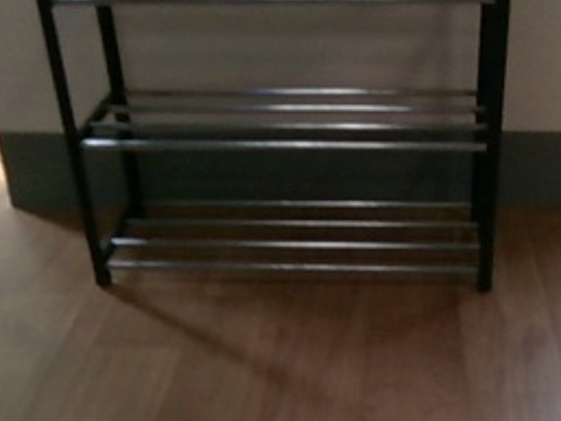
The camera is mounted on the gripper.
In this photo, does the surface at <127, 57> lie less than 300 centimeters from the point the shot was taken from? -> yes
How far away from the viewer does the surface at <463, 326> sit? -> 101 centimeters
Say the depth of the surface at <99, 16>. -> 123 centimeters
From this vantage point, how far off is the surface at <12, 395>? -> 94 centimeters
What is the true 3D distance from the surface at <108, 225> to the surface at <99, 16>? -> 29 centimeters
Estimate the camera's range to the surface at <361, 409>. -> 88 centimeters
